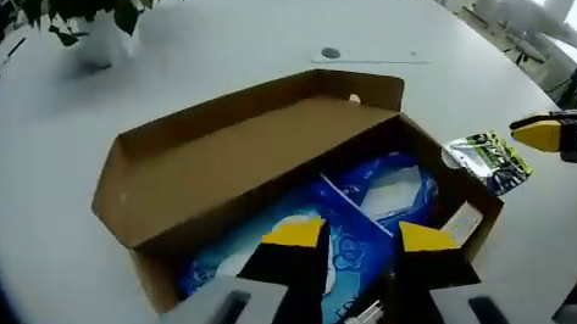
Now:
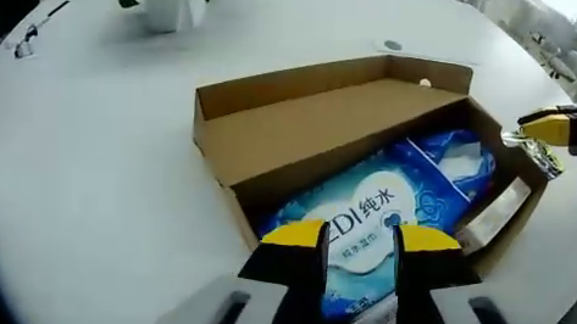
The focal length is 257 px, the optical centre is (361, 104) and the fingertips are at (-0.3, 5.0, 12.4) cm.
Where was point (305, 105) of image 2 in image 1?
[226, 138]
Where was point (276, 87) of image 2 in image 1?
[195, 122]
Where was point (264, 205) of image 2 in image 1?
[180, 256]
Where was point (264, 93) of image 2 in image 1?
[181, 132]
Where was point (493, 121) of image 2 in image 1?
[431, 140]
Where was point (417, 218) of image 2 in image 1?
[336, 266]
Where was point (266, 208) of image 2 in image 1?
[184, 259]
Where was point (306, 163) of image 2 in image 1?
[215, 212]
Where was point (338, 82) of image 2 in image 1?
[263, 107]
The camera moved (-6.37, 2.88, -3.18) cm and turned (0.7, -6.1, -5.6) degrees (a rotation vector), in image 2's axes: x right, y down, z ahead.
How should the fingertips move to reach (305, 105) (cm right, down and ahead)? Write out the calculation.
Same point in image 1: (226, 138)
Lens distortion: too large to triangulate
Depth ≈ 30.0 cm
Right of the camera ≈ -6.7 cm
Down from the camera ≈ 0.2 cm
Offset = (right, down, depth) - fingertips = (-6.7, 0.2, 30.0) - (-0.3, 5.0, 12.4) = (-6.4, -4.8, 17.6) cm
Would the fingertips close on that exact spot? no
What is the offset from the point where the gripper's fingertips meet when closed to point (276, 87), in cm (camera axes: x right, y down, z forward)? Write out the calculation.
Same point in image 1: (195, 122)
Lens distortion: too large to triangulate
Depth ≈ 30.8 cm
Right of the camera ≈ -10.7 cm
Down from the camera ≈ -2.1 cm
Offset = (right, down, depth) - fingertips = (-10.7, -2.1, 30.8) - (-0.3, 5.0, 12.4) = (-10.4, -7.1, 18.4) cm
Would the fingertips close on that exact spot? no
